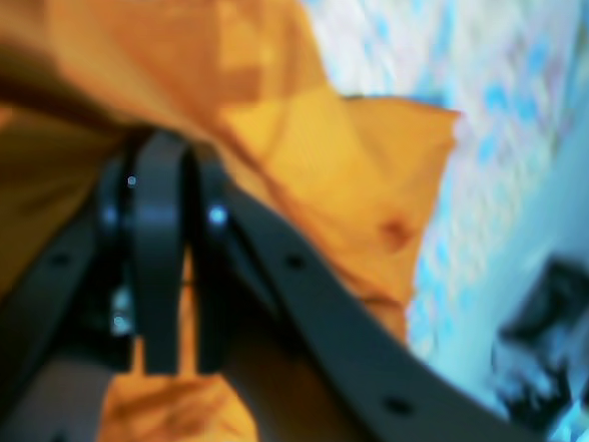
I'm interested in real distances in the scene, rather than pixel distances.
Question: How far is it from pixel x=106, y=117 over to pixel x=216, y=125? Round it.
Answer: 4cm

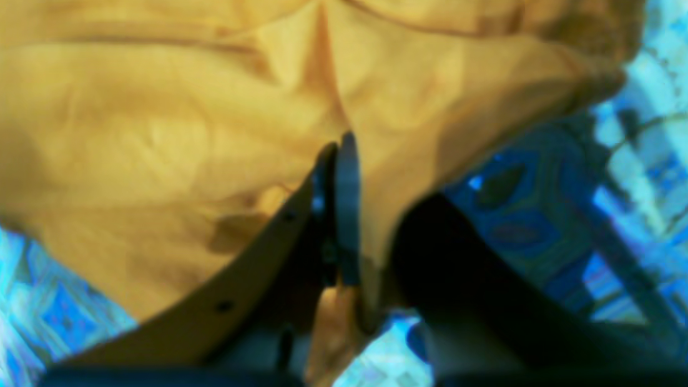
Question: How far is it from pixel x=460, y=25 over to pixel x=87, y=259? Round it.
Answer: 15cm

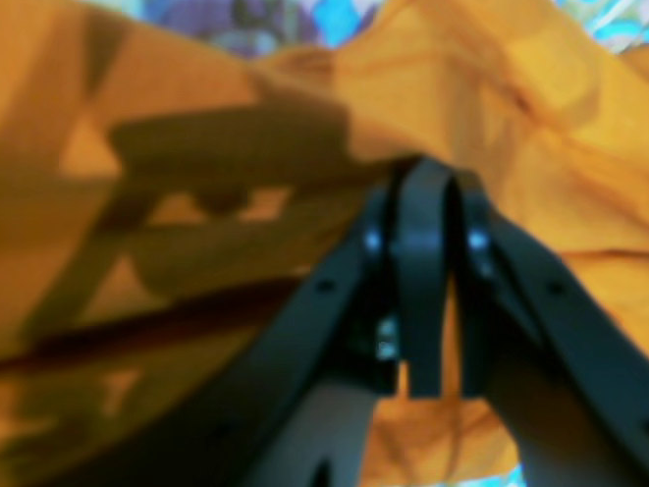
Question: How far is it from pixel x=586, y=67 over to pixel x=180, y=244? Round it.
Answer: 13cm

